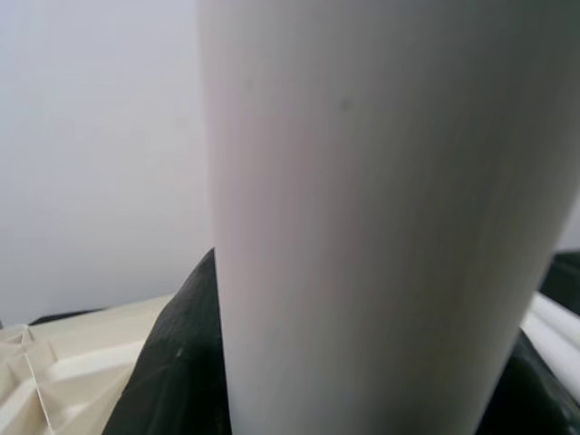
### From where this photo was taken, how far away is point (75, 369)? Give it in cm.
35.7 centimetres.

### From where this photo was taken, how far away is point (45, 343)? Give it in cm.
40.6 centimetres.

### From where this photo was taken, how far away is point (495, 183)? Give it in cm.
4.8 centimetres.

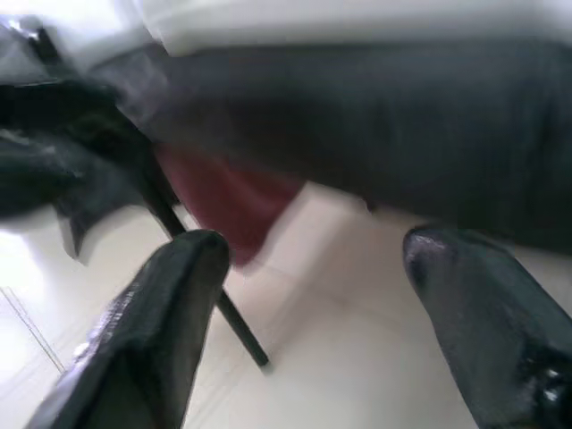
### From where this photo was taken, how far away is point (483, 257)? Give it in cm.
7.3 centimetres.

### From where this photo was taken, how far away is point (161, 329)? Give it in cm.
6.0 centimetres.

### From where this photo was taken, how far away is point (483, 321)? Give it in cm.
6.9 centimetres.

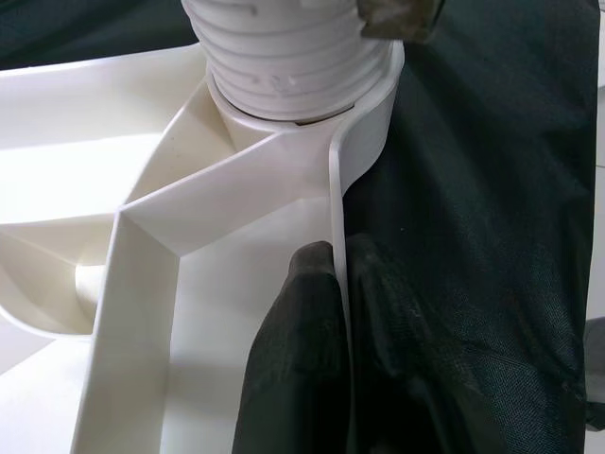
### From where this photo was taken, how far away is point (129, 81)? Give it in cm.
15.1 centimetres.

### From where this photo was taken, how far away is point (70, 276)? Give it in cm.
15.3 centimetres.

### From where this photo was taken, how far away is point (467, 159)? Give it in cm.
13.4 centimetres.

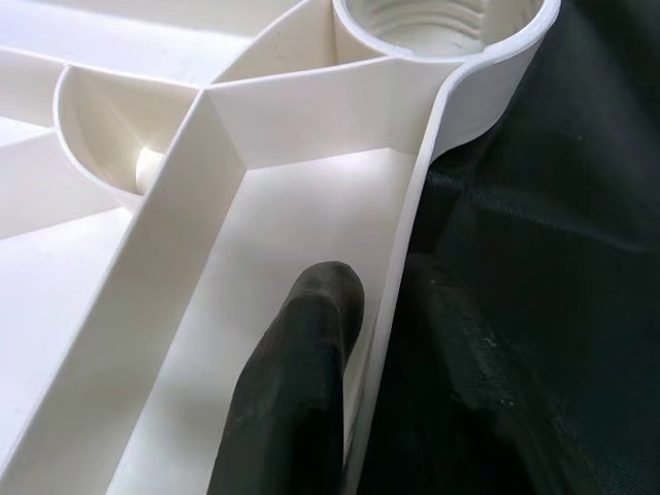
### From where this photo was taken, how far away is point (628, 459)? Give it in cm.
8.7 centimetres.

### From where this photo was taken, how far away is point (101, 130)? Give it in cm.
13.0 centimetres.

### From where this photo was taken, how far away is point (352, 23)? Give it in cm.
11.7 centimetres.

